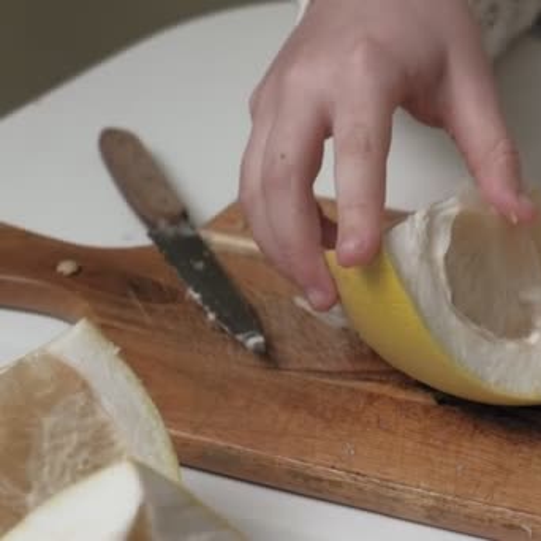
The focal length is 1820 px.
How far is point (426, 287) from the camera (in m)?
0.605
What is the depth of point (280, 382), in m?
0.648
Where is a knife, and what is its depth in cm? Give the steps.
Pixel: (177, 236)
Edge pixels: (105, 128), (258, 353)
Size in the image = √((258 − 105)² + (353 − 128)²) = 272 px
True size ≈ 10.6 cm
Depth = focal length × true size / size in the image = 1820 × 10.6 / 272 = 70.9 cm
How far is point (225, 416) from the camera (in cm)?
63.2
